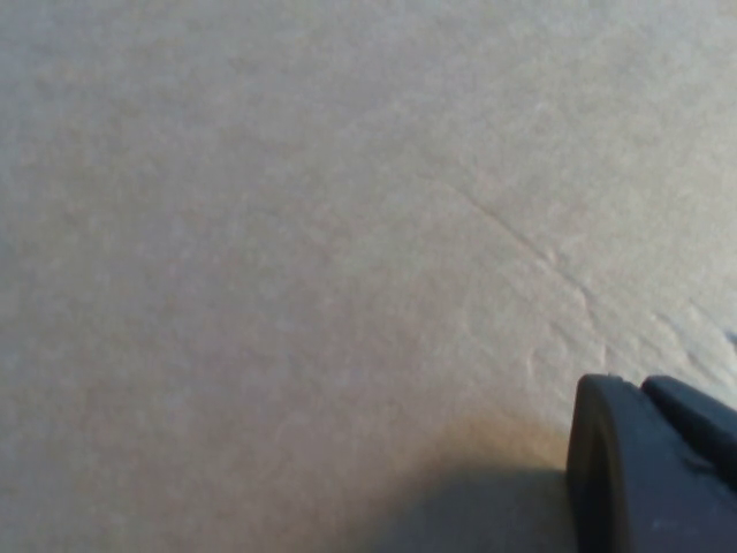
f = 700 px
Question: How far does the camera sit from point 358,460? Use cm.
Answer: 12.3 centimetres

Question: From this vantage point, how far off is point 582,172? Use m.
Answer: 0.164 metres

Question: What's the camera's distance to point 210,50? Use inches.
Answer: 6.9 inches

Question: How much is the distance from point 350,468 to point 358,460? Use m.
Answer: 0.002 metres

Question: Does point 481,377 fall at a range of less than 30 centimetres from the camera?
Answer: yes

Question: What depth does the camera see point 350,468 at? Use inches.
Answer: 4.8 inches

